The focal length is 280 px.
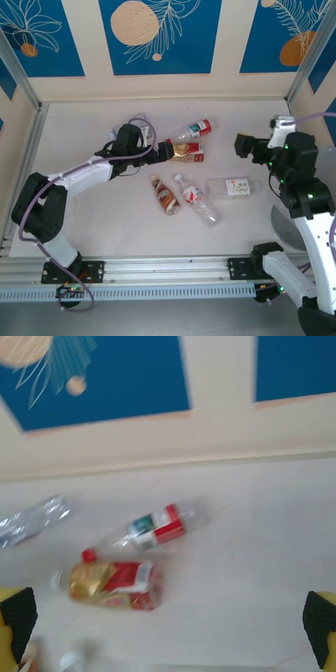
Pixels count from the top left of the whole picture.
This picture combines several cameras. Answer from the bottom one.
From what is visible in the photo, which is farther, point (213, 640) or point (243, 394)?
point (243, 394)

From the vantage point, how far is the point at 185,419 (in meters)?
0.59

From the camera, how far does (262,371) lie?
500 millimetres

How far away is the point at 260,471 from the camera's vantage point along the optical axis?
1.942ft

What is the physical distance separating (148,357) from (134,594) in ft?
1.36

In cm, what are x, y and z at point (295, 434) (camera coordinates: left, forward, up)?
(-27.4, 58.9, 14.9)

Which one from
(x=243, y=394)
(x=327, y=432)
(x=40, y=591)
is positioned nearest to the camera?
(x=40, y=591)

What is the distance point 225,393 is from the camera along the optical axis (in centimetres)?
53.7

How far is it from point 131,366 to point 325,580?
49.6 centimetres

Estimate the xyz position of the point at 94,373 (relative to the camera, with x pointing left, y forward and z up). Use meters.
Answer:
(0.144, 0.536, 0.256)

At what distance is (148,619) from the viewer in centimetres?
42.7

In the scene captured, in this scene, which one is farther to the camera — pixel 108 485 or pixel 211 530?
pixel 108 485

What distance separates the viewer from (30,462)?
0.73 meters

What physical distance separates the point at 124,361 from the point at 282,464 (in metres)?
0.38

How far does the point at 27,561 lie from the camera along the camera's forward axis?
0.55 m

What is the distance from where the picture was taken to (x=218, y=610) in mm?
415

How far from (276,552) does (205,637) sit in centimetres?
18.2
